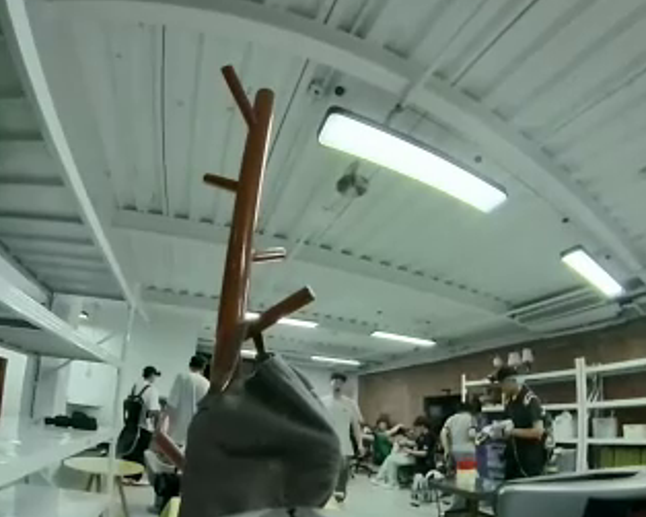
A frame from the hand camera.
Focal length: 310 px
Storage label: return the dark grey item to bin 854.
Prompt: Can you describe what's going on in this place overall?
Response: This is an indoor room with a pale ribbed ceiling and bright rectangular lights, where several people are standing or sitting in the background. A brown stand with pegs rises in the foreground with something dark grey hanging on it. White shelving can be seen on both the left and right sides.

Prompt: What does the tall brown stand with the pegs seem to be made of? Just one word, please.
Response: Wood

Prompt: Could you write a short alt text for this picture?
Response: A pegged brown stand holds a dark grey item in a busy room with white shelves and bright ceiling lights.

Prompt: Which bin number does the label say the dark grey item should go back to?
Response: The label says it should go back to bin 854.

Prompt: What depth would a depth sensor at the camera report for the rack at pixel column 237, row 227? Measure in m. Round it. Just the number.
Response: 0.4

